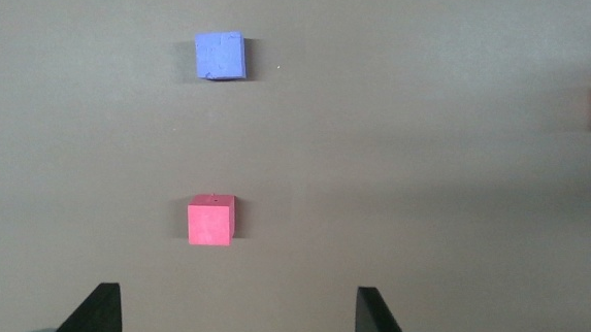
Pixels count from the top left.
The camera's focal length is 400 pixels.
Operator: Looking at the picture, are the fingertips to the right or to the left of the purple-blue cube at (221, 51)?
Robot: right
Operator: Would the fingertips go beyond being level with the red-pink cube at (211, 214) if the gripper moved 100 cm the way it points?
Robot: yes
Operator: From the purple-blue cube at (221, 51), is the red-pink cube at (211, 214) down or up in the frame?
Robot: down
